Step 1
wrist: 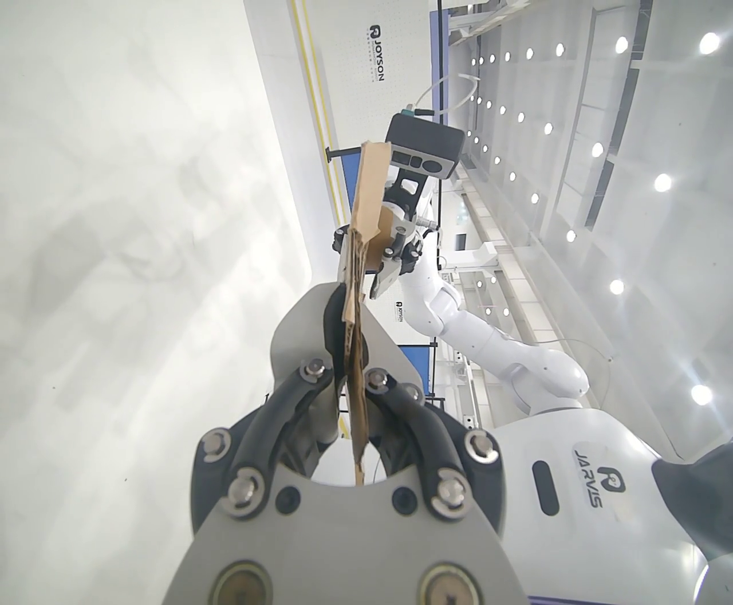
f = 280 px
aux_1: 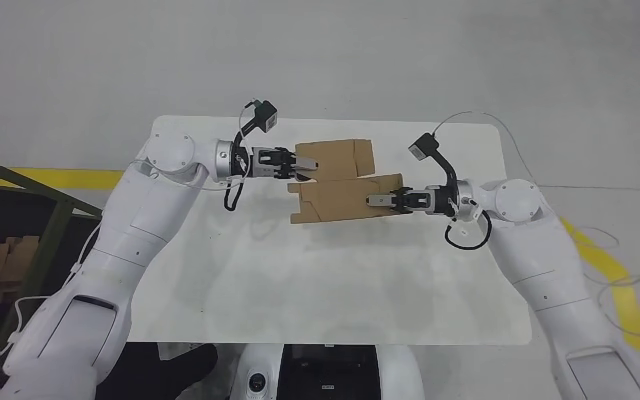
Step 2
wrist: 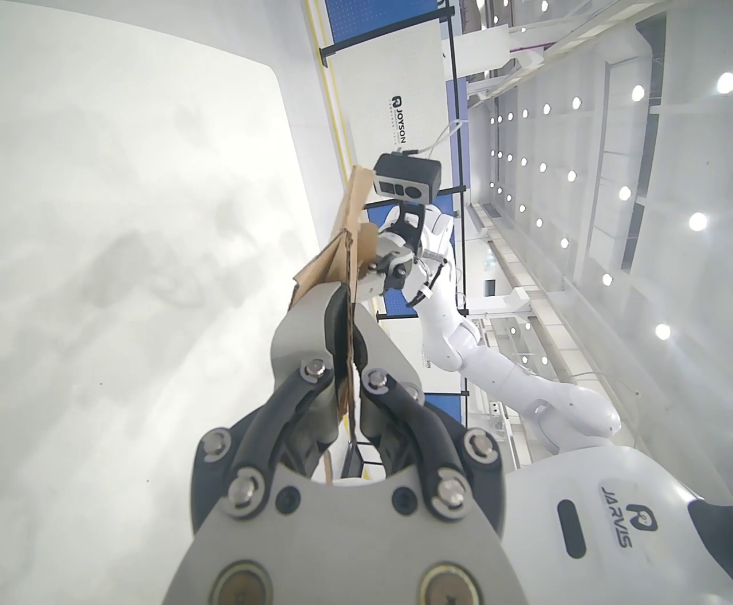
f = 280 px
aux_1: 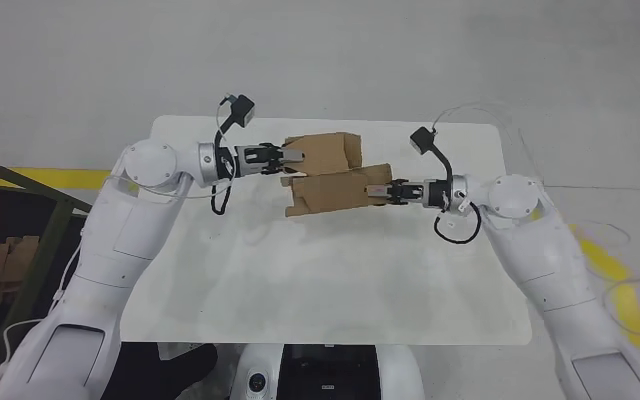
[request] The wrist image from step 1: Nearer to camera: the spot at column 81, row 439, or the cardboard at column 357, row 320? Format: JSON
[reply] {"answer": "cardboard at column 357, row 320"}
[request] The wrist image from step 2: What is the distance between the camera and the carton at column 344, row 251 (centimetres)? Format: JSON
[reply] {"answer_cm": 13.1}
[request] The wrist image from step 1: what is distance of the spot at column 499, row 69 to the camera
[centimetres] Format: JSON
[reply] {"answer_cm": 575.7}
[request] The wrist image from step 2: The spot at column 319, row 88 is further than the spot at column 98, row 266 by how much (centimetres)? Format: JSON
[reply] {"answer_cm": 212.1}
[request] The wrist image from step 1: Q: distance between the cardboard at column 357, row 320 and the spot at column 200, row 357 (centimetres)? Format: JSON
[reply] {"answer_cm": 31.2}
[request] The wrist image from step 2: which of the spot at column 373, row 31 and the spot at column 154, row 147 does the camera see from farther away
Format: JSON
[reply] {"answer": "spot at column 373, row 31"}
